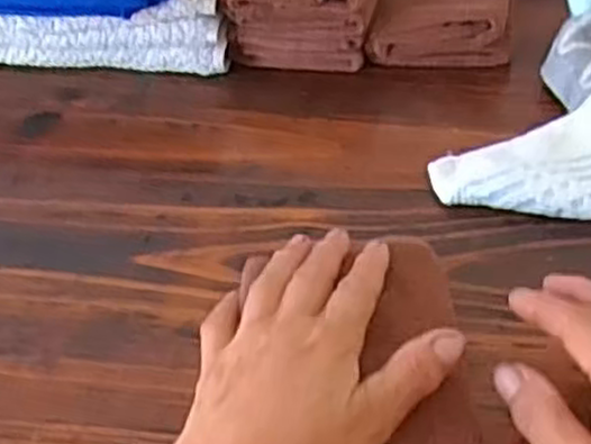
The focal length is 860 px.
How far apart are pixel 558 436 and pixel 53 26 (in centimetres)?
45.9

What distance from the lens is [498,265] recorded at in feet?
1.56

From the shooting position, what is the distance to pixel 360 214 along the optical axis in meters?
0.51

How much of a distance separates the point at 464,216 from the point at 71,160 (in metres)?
0.26

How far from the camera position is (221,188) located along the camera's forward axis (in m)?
0.55

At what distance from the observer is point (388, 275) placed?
0.43m

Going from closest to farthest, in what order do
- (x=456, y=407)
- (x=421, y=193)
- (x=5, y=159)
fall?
1. (x=456, y=407)
2. (x=421, y=193)
3. (x=5, y=159)

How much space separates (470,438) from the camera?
0.37 m

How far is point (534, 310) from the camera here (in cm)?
37.5

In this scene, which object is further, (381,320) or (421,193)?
(421,193)

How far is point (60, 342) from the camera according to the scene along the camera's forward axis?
1.538 feet

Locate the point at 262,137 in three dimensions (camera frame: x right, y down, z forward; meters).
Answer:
(-0.022, -0.057, 0.574)

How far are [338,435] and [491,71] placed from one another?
1.140 feet

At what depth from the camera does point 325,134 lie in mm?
570

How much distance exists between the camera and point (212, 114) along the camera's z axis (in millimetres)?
596

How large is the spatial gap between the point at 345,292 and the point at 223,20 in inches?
10.53

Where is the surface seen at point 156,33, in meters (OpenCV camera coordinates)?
(-0.098, -0.133, 0.603)

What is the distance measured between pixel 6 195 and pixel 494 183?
310 mm

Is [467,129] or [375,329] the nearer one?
[375,329]

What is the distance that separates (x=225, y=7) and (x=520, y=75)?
21.3cm

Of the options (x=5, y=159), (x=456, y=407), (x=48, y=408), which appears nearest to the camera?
(x=456, y=407)

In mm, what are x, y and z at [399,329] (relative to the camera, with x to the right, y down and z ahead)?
(49, 51, 405)

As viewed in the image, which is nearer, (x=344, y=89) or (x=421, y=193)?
(x=421, y=193)
